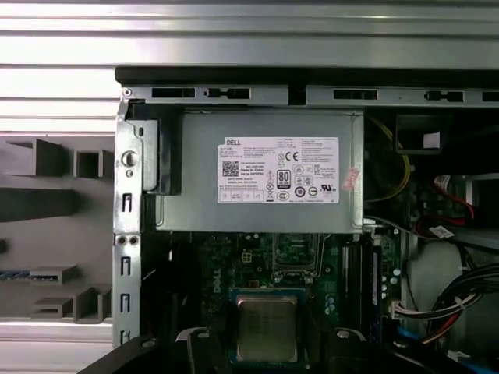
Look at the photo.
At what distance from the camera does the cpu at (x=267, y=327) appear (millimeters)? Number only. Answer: 147
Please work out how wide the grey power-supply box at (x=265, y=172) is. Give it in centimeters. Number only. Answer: 7.8
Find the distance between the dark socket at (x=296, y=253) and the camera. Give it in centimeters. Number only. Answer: 34.0
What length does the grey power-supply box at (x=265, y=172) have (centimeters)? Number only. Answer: 11.6
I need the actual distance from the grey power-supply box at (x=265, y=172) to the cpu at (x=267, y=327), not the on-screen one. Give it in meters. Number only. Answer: 0.093
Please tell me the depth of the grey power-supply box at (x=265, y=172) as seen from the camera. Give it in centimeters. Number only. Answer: 19.8
